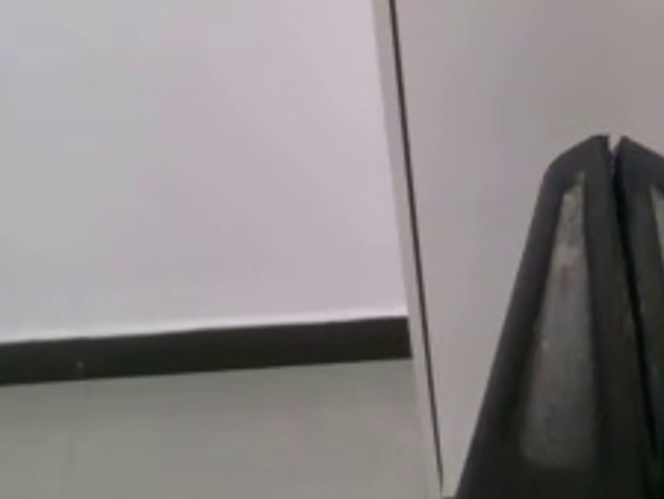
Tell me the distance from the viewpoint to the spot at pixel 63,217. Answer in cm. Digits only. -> 109
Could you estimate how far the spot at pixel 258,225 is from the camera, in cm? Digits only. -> 109
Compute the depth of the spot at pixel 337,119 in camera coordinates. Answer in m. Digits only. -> 0.98
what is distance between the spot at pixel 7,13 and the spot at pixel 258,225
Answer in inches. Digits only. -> 13
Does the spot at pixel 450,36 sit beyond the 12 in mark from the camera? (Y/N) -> Y.
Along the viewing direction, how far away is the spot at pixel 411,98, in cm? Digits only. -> 58
